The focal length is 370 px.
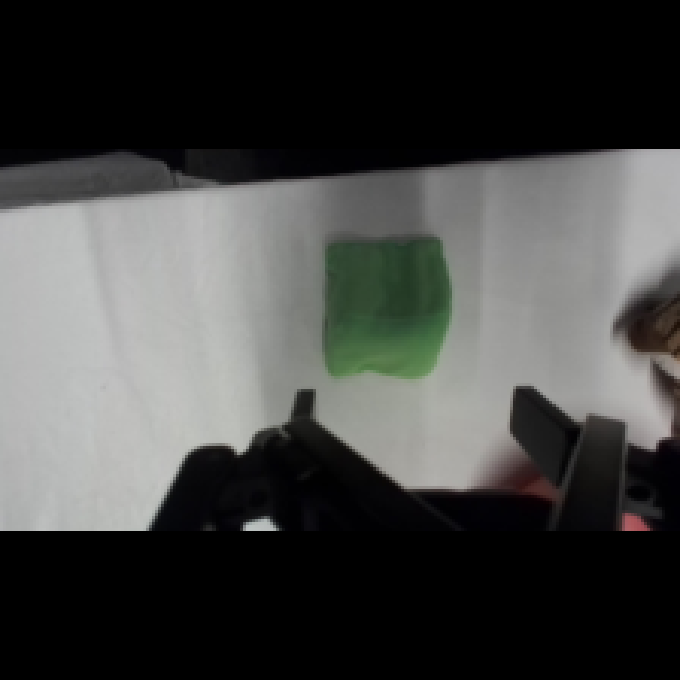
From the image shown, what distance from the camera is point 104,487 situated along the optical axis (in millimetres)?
302

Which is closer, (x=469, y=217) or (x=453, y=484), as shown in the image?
(x=469, y=217)

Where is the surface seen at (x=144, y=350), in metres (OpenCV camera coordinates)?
(-0.147, 0.005, 0.274)

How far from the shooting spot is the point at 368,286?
0.759ft

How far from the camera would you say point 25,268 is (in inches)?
10.22

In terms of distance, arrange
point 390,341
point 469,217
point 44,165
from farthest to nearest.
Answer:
1. point 44,165
2. point 469,217
3. point 390,341

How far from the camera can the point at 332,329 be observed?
0.758 feet

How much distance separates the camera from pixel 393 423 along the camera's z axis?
28.8cm

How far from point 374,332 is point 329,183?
10.7 centimetres

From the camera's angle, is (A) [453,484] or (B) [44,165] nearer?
(A) [453,484]

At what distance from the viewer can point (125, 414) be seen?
0.287 metres

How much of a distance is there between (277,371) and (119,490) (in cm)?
17.0

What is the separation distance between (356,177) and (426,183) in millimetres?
47

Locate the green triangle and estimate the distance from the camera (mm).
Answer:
(387, 305), 226 mm

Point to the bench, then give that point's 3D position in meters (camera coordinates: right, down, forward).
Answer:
(153, 335), at (-0.139, -0.007, 0.272)

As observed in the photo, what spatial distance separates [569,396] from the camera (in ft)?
0.927

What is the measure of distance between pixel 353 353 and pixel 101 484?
0.241 m

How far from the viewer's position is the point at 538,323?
0.269 m

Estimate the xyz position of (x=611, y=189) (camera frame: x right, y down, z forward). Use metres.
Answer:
(0.182, -0.105, 0.248)
